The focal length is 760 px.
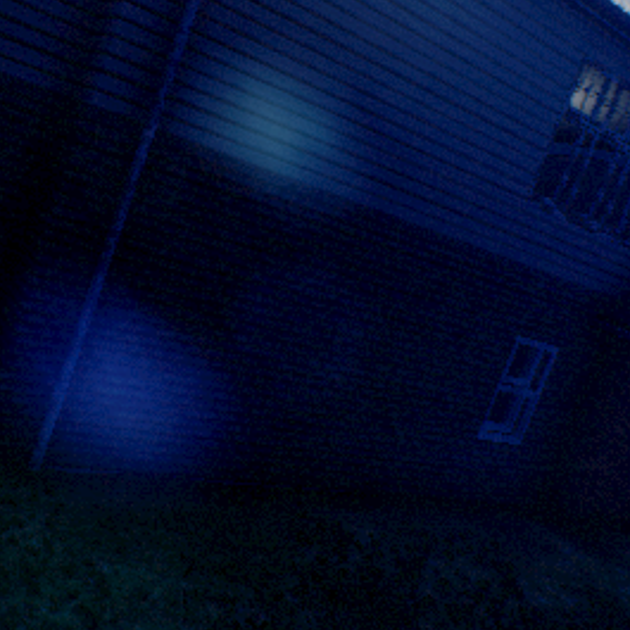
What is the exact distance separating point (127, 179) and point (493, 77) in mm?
4915

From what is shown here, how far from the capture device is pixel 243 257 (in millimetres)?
8107

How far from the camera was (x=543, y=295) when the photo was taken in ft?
37.5

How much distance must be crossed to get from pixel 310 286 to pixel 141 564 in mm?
3623

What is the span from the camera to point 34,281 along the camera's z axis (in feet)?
22.3

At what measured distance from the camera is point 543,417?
12.4 meters

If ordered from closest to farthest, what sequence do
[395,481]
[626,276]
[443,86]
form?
[443,86]
[395,481]
[626,276]

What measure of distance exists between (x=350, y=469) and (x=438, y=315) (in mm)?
2301

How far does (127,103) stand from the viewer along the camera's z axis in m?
6.73

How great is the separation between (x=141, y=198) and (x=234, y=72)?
155 centimetres

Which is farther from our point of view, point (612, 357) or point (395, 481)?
point (612, 357)

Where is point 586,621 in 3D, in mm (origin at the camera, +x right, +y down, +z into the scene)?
(2951, 3379, 9403)

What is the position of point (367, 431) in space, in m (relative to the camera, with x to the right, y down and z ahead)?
(0.62, 1.47, 10.17)

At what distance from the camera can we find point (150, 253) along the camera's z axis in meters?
7.42

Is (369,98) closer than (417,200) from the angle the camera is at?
Yes

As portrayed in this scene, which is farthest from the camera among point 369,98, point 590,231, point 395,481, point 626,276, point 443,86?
point 626,276

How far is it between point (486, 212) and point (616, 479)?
17.8 feet

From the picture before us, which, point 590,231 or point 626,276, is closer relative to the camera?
point 590,231

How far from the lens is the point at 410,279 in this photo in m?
9.72

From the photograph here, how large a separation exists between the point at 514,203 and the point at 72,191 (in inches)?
239

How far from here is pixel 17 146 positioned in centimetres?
678

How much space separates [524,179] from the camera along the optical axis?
1036 cm

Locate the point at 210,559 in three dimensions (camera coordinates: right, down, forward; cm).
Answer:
(-97, 218, 702)
